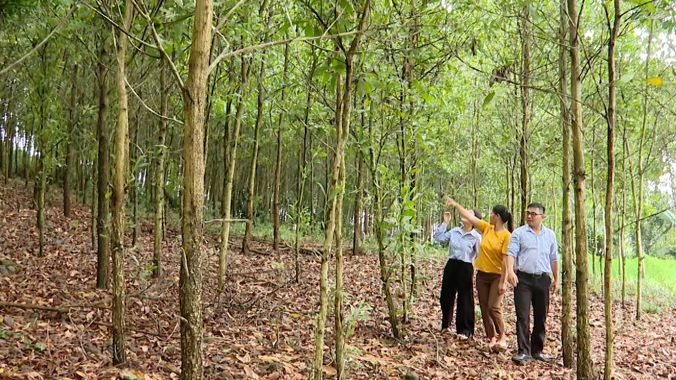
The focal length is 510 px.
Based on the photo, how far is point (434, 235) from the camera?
7696 mm

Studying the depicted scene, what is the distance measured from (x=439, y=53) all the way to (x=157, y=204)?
4.13 metres

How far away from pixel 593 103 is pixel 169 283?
7.71 metres

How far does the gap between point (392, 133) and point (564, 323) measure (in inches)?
130

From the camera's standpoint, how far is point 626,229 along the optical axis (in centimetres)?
1854

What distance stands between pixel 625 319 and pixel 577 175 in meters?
7.94

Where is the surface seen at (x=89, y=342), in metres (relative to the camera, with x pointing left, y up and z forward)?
(2.54, -1.57, 5.27)

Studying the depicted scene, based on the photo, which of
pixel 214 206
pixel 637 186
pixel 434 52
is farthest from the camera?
pixel 214 206

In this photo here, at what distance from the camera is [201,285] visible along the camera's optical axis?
250 cm

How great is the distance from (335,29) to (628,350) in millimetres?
7060

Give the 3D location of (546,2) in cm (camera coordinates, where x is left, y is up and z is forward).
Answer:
(-247, 221, 601)

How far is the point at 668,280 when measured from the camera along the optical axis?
18749mm

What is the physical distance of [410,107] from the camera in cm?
698

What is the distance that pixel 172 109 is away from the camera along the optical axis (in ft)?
36.6

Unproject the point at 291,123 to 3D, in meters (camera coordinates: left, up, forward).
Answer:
(1.03, 1.48, 11.46)

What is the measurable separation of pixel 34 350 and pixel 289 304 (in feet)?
12.5

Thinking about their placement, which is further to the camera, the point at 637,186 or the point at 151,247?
the point at 637,186

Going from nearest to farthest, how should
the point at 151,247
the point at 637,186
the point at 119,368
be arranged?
1. the point at 119,368
2. the point at 151,247
3. the point at 637,186

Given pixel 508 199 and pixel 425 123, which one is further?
pixel 508 199

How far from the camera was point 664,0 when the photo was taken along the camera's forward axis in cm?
372

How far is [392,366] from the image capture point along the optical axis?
559 cm

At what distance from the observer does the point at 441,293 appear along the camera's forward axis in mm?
7625

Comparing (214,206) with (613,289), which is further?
(214,206)
